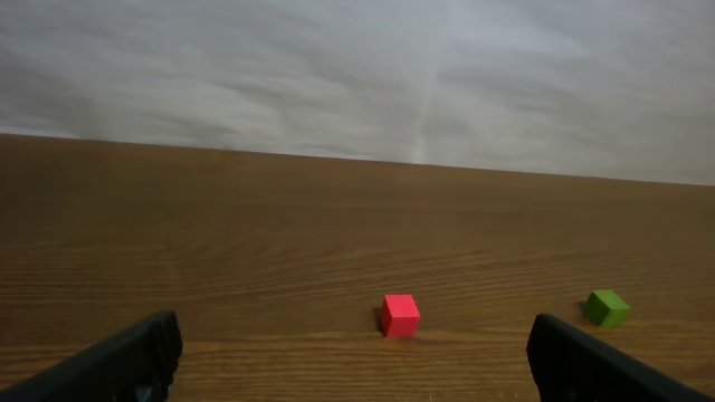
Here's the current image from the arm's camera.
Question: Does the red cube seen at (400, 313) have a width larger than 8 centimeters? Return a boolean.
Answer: False

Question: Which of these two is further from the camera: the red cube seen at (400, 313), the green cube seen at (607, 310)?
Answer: That's the green cube.

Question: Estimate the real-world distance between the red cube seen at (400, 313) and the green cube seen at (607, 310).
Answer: 224 millimeters

